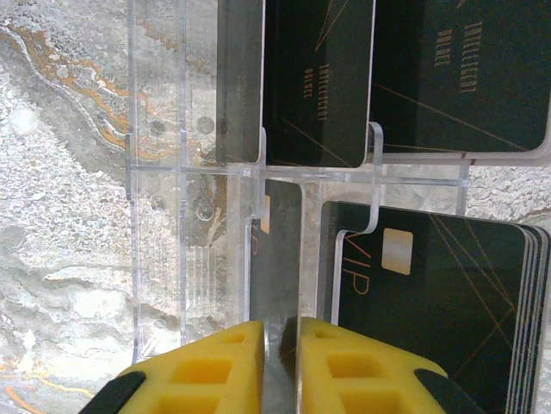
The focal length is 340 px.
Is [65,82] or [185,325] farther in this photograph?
[185,325]

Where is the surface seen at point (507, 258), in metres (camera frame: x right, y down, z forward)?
(0.046, 0.010, 0.066)

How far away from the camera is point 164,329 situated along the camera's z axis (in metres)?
0.17

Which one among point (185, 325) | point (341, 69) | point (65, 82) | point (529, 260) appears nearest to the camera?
point (529, 260)

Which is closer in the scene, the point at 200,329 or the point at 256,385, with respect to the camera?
the point at 256,385

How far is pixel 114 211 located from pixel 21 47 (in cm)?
8.2

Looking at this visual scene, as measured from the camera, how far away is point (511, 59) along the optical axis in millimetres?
66

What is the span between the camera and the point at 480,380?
0.232ft

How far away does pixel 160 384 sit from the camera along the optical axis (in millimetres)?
61

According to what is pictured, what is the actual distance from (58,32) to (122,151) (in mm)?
58

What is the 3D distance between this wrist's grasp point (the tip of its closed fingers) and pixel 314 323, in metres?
0.01

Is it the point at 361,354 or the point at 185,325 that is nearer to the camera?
the point at 361,354

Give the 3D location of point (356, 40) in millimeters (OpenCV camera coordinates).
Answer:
(19, -40, 79)

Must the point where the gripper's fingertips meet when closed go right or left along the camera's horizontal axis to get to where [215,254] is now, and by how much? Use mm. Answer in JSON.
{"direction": "left", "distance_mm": 32}

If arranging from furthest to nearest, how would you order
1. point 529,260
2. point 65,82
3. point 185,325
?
1. point 185,325
2. point 65,82
3. point 529,260

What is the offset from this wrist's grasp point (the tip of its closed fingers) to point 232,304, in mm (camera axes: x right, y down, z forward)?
(-24, 15, 83)

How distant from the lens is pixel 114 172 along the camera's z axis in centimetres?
16.0

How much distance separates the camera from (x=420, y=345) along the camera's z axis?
82mm

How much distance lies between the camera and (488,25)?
0.07 metres

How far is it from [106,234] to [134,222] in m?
0.01

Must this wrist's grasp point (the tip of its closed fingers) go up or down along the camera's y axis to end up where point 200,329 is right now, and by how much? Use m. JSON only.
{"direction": "down", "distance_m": 0.028}

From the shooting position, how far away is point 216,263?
17.2 cm

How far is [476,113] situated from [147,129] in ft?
0.45

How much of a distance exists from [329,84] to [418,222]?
4.1 cm

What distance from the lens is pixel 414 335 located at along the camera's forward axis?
3.27 inches

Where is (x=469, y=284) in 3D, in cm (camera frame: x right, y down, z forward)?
(4.2, 1.7, 7.2)

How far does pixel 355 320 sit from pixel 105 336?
13.6 cm
